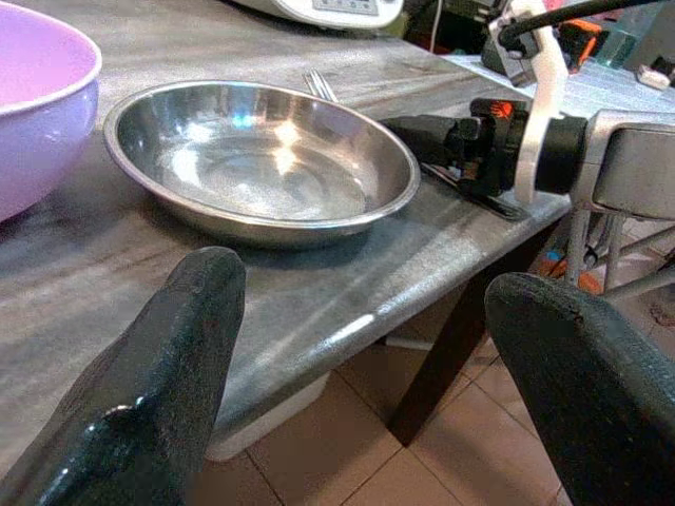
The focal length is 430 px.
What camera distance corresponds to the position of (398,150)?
0.850 ft

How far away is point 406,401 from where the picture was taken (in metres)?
0.848

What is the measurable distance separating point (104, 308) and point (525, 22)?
242 mm

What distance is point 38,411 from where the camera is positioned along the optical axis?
0.397ft

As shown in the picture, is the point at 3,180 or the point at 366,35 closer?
the point at 3,180

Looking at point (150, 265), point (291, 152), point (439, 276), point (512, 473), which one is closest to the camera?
point (150, 265)

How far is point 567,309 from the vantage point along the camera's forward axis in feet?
0.248

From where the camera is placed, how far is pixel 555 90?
0.240 metres

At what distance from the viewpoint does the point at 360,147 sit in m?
0.273

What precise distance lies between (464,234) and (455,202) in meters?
0.031

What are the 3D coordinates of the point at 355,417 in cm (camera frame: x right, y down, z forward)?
(3.4, 36.3, 93.3)

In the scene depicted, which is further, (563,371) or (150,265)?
(150,265)

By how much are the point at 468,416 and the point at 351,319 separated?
3.109 ft

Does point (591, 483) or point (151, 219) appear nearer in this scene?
point (591, 483)

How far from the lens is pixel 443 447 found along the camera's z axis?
92.6cm

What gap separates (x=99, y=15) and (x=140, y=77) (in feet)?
0.564

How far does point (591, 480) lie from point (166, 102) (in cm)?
24.4

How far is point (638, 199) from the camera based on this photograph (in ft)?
0.748

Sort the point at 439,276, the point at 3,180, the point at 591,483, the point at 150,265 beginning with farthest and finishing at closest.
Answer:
the point at 439,276
the point at 150,265
the point at 3,180
the point at 591,483

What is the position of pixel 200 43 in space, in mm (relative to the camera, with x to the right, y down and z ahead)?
(-139, -208, 422)

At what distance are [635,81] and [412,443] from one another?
2.936 feet

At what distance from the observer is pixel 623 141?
0.741 ft

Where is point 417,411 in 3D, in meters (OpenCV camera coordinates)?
(0.151, 0.313, 0.836)
